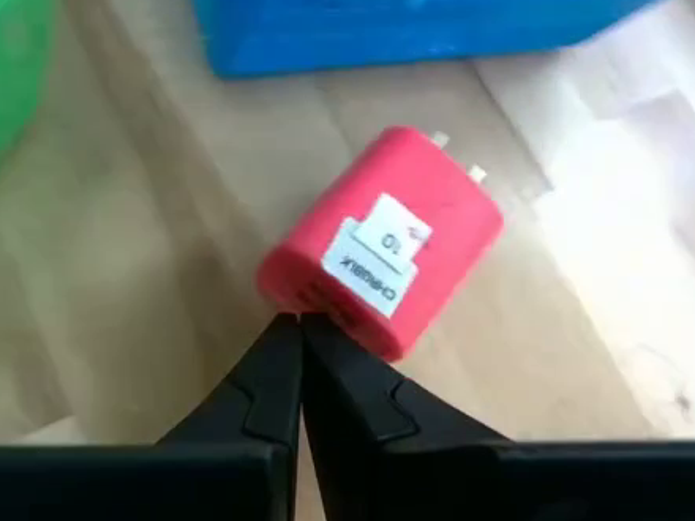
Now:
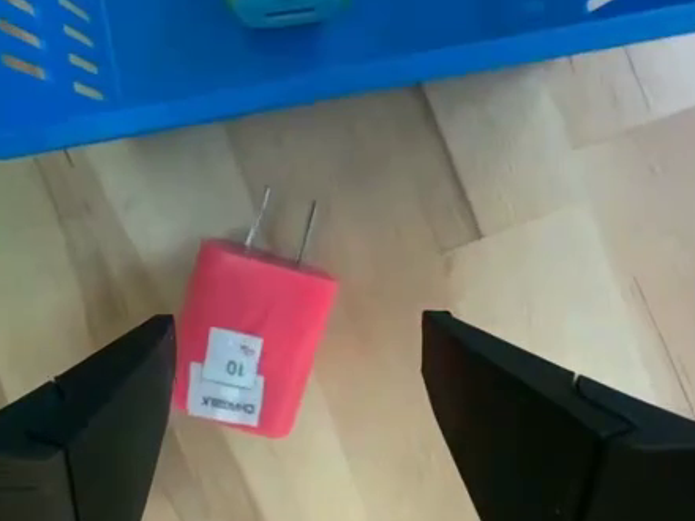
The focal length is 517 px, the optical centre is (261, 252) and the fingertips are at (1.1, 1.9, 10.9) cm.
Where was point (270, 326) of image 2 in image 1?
[442, 222]
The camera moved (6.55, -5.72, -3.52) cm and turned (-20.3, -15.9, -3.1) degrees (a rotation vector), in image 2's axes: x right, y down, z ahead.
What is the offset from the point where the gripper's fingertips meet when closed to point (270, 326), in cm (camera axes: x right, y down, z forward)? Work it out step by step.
In image 1: (442, 222)
Lens distortion: small
Corrected for the turn = (442, 222) rotated by (20.3, 15.9, 3.1) degrees = (663, 20)
Shift in x = 663 − 270 = 393 px
Pixels from centre = 663 − 261 = 402 px
Depth = (focal length × move right − pixels from centre × move ahead) ÷ shift = (517 × 6.55 − 402 × (-3.52)) ÷ 393 = (3386.35 − (-1415.04)) ÷ 393 = 4801.39 ÷ 393 = 12.2 cm
Right of the camera = (x − centre x) × depth ÷ focal length = (270 − 261) × 12.2 ÷ 517 = 0.2 cm
Down from the camera = (y − centre y) × depth ÷ focal length = (326 − 252) × 12.2 ÷ 517 = 1.7 cm
From the fingertips = (right, down, depth) − fingertips = (0.2, 1.7, 12.2) − (1.1, 1.9, 10.9) = (-0.9, -0.2, 1.3) cm
Between the fingers? maybe
